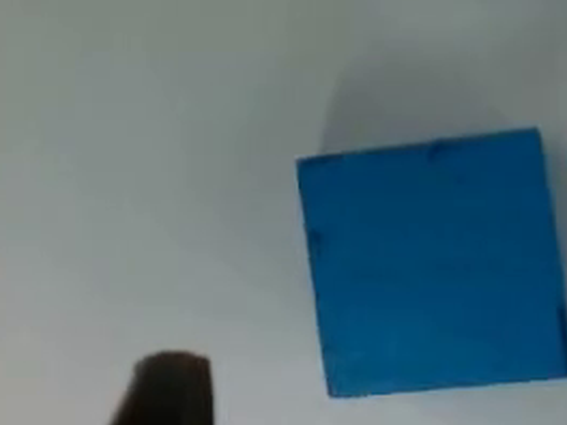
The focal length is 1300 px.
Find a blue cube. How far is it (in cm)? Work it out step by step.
Location: (434, 254)
Opposite edges: (314, 283), (559, 251)
Apparent size = √((559 - 314)² + (283 - 251)²) = 247 px
True size ≈ 4.9 cm
Depth = focal length · true size / apparent size = 1300 · 4.9 / 247 = 25.8 cm
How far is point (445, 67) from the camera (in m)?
0.310
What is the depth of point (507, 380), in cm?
25.7
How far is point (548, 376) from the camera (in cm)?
25.6
